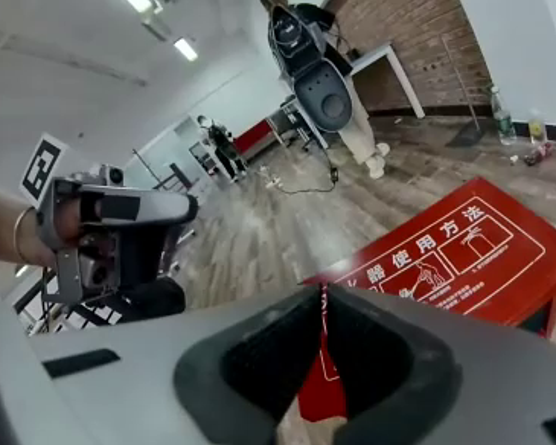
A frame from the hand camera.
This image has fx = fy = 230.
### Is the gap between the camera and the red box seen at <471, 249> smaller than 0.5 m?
Yes

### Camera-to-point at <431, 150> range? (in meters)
Approx. 1.3 m

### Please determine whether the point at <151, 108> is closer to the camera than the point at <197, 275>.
No

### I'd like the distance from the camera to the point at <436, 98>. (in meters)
Approx. 1.4 m

